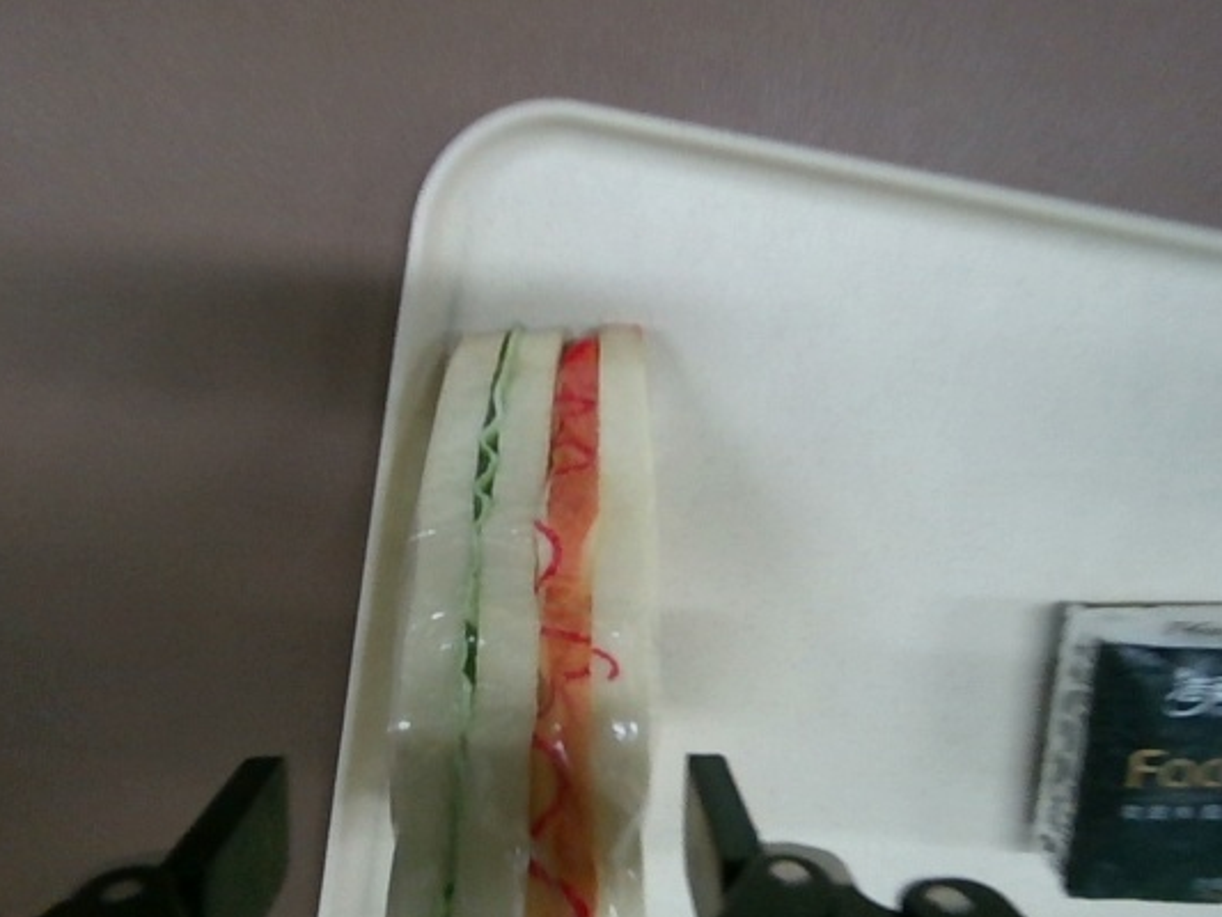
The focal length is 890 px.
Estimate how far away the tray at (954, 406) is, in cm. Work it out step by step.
Physical size ~ 19.2 cm
Opposite edges: (825, 154), (825, 847)
Apparent size = 847 - 154 = 693 px
Distance from the camera = focal length * physical size / apparent size = 890 * 19.2 / 693 = 24.7 cm
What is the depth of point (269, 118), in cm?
22.3
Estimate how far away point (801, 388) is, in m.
0.234
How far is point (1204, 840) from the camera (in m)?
0.226
